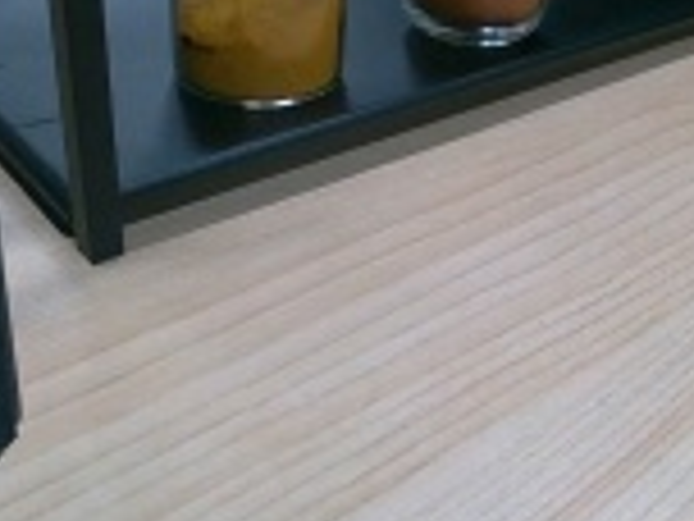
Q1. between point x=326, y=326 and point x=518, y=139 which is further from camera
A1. point x=518, y=139

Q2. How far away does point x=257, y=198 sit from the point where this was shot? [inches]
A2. 12.7 inches

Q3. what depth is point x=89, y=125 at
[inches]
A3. 10.4 inches

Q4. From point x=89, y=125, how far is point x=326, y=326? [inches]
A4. 3.3 inches

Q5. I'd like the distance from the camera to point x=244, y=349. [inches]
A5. 10.2 inches

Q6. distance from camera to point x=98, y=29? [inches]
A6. 9.9 inches

